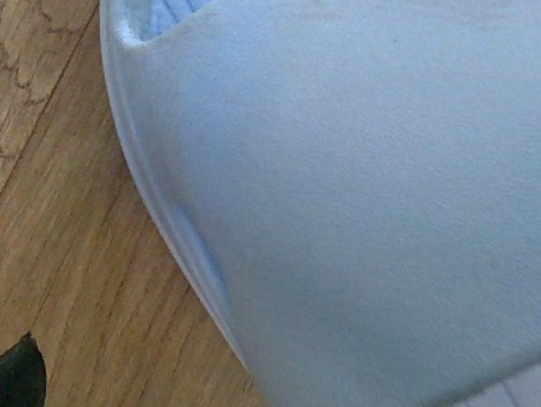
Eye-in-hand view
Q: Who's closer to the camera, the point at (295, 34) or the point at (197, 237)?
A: the point at (295, 34)
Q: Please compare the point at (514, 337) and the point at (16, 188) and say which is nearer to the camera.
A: the point at (514, 337)
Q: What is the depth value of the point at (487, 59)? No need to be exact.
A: approx. 9 cm
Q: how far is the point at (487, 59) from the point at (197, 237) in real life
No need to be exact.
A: approx. 8 cm
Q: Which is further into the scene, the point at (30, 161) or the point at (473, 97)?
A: the point at (30, 161)
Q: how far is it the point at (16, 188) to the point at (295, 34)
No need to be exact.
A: approx. 10 cm
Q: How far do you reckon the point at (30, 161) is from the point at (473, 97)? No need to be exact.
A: approx. 11 cm
